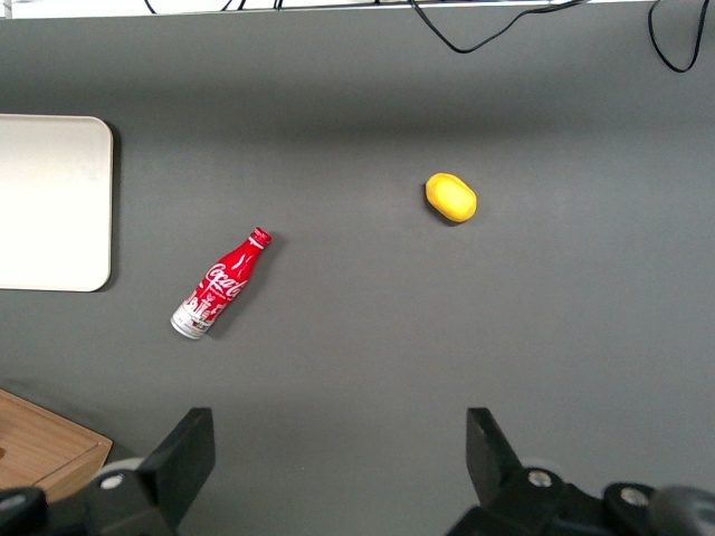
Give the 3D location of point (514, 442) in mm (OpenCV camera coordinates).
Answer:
(238, 274, 671)

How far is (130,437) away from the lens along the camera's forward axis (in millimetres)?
678

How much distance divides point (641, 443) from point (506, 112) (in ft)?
1.841

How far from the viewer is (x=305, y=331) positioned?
2.196 ft

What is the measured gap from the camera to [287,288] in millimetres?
668

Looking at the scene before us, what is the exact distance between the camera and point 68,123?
0.663 m

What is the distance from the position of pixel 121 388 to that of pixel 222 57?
1.779 ft

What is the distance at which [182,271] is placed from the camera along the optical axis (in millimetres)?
670

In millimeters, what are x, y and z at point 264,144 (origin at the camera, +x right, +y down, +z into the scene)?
(-152, -192, 663)

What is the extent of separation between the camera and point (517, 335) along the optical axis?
667mm

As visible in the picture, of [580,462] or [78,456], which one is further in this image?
[580,462]

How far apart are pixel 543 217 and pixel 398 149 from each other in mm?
247

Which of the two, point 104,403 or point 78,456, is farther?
point 104,403

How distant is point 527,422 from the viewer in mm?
670

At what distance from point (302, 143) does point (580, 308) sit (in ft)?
1.645

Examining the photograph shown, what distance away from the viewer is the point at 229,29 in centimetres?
65.9

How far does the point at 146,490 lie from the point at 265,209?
58.9 centimetres

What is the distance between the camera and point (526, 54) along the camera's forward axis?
65.7 cm

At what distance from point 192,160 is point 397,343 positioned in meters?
0.426

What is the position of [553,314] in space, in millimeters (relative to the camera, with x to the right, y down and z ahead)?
(296, 71, 666)
